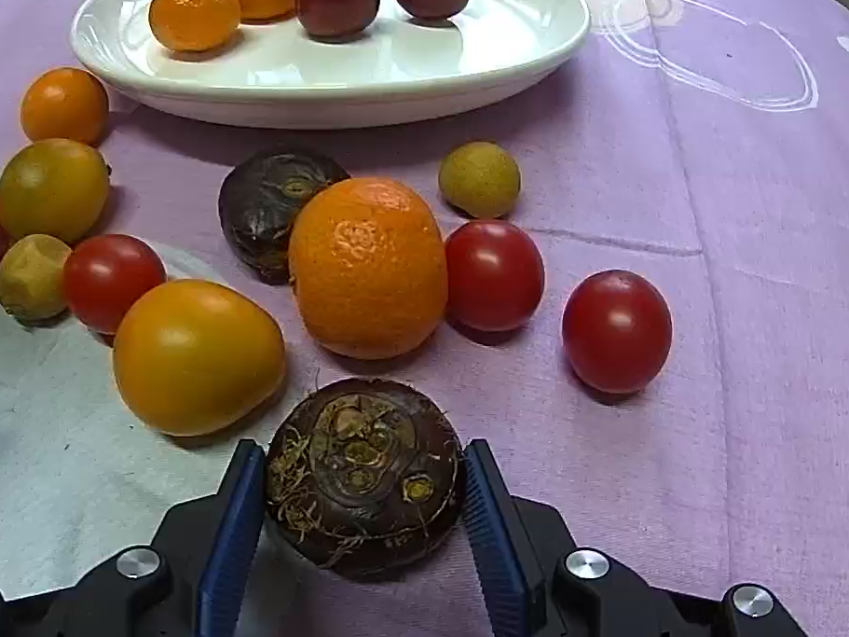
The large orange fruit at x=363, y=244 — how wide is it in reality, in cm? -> 3.5 centimetres or so.
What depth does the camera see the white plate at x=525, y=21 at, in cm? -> 26.5 centimetres from the camera.
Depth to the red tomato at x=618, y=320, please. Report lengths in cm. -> It's roughly 13.2 centimetres from the lens.
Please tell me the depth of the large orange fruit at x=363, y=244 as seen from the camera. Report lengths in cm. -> That's 12.8 centimetres.
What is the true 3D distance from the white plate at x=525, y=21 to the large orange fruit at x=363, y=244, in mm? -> I get 211 millimetres.
